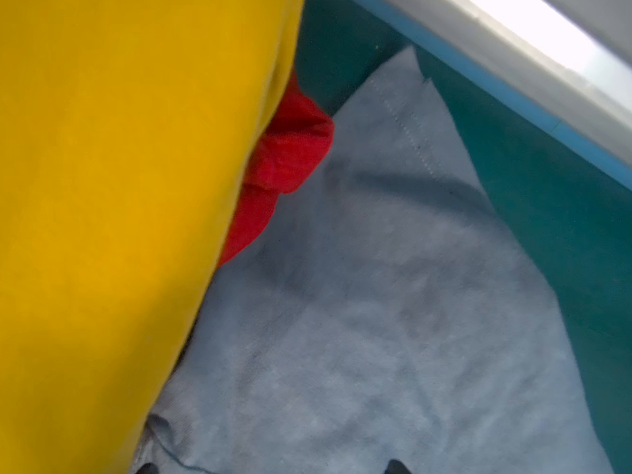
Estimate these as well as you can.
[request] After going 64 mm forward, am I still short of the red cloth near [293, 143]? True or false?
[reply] False.
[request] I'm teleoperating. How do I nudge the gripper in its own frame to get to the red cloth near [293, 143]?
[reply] 8 mm to the right, then 79 mm up, then 44 mm forward.
